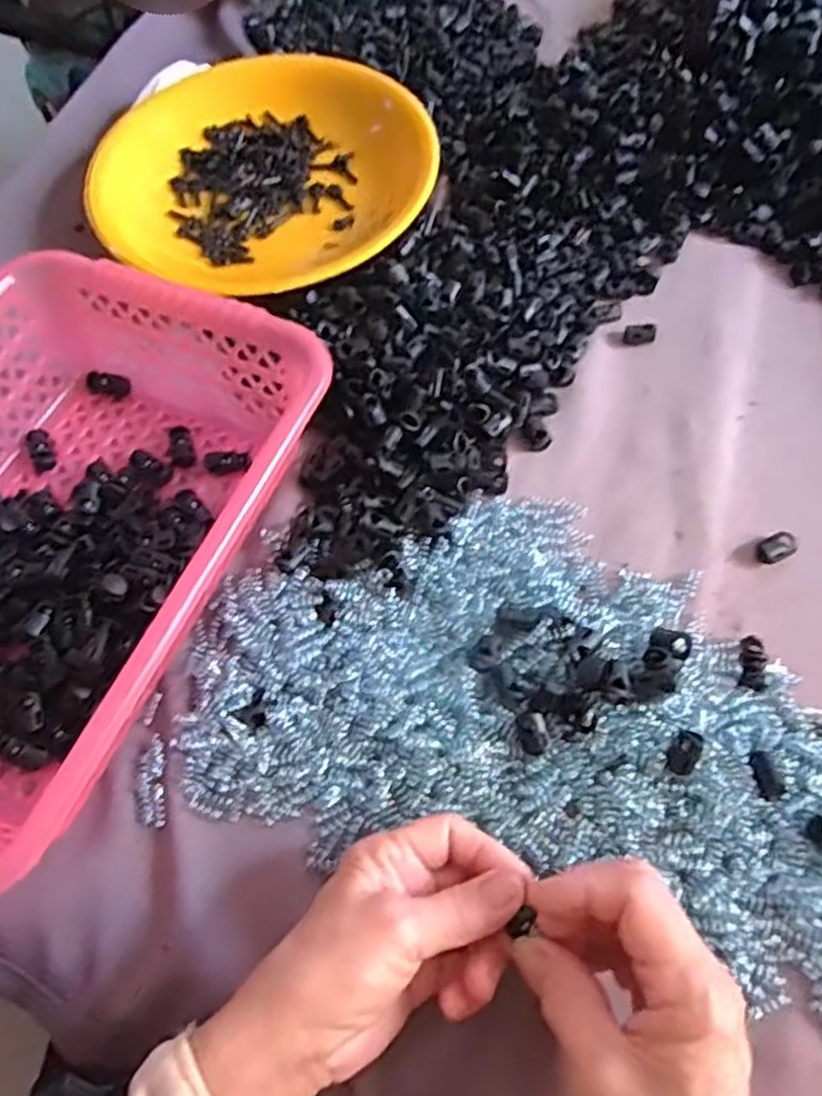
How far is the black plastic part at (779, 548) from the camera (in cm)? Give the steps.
Opposite edges: (755, 556), (797, 539)
True size ≈ 2.5 cm
Size in pixels = √((797 − 755)² + (556 − 539)²) = 45 px
Focal length ≈ 720 px
Depth = focal length × true size ÷ size in pixels = 720 × 2.5 ÷ 45 = 40.0 cm
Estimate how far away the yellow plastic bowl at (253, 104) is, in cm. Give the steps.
Opposite edges: (86, 175), (438, 175)
True size ≈ 25.7 cm
Size in pixels = 438 − 86 = 352 px
Depth = focal length × true size ÷ size in pixels = 720 × 25.7 ÷ 352 = 52.6 cm
